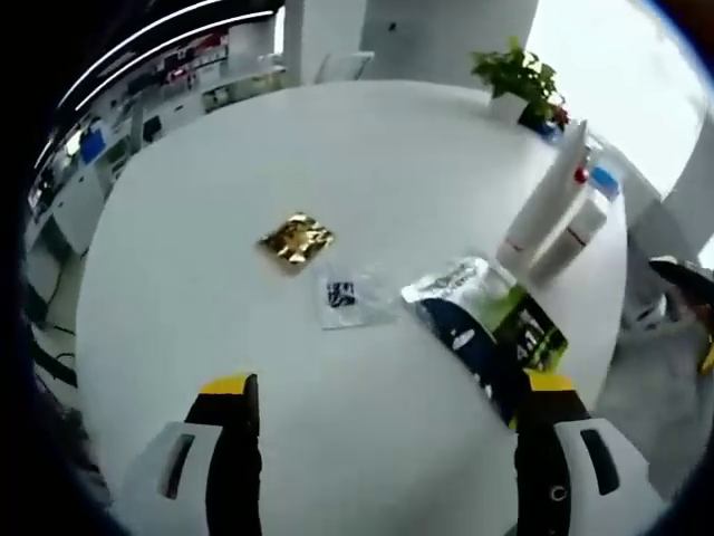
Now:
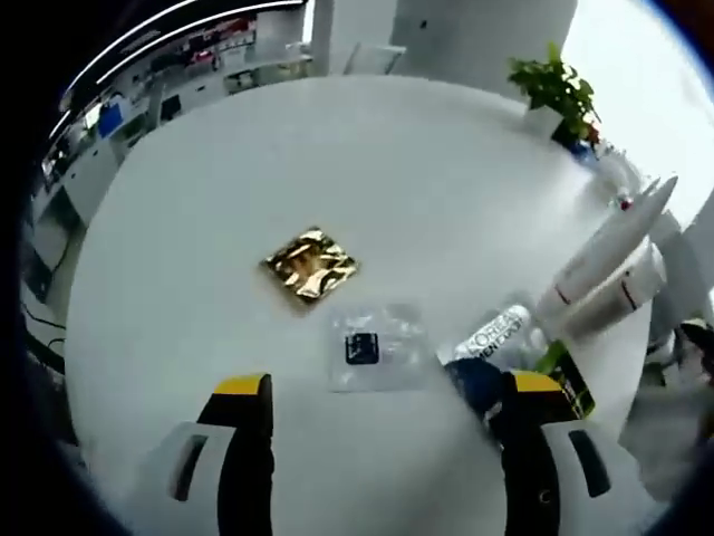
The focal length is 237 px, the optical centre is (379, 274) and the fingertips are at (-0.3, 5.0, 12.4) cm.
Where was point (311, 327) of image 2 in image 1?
[301, 284]
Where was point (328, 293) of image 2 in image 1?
[312, 257]
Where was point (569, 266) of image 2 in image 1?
[517, 219]
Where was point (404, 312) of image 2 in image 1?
[374, 267]
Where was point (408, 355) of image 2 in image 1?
[379, 297]
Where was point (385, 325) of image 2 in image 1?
[359, 277]
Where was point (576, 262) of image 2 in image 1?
[522, 214]
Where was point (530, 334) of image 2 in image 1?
[488, 278]
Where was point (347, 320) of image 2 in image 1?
[329, 275]
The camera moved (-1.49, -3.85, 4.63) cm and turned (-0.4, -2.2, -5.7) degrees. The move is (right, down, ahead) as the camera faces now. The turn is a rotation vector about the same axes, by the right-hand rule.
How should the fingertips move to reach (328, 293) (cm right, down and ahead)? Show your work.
Same point in image 1: (312, 257)
Lens distortion: small
With the camera's turn undone = (312, 257) rotated by (0.4, 2.2, 5.7) degrees = (324, 249)
Parallax in y = 249 - 293 = -44 px
Pixels from centre = 249 - 274 = -25 px
Depth = (focal length * move down - pixels from centre * move ahead) / parallax = (237 * (-3.85) - (-25) * 4.63) / (-44) = (-912.45 - (-115.75)) / (-44) = -796.7 / (-44) = 18.1 cm
Right of the camera = (x - centre x) * depth / focal length = (328 - 379) * 18.1 / 237 = -3.9 cm
Down from the camera = (y - centre y) * depth / focal length = (293 - 274) * 18.1 / 237 = 1.5 cm
From the fingertips = (right, down, depth) - fingertips = (-3.9, 1.5, 18.1) - (-0.3, 5.0, 12.4) = (-3.6, -3.5, 5.7) cm
Between the fingers? no
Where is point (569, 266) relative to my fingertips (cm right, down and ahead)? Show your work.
Same point in image 1: (517, 219)
Lens distortion: too large to triangulate
Depth ≈ 16.1 cm
Right of the camera ≈ 17.0 cm
Down from the camera ≈ -0.7 cm
From the fingertips = (right, down, depth) - fingertips = (17.0, -0.7, 16.1) - (-0.3, 5.0, 12.4) = (17.3, -5.7, 3.7) cm
Between the fingers? no
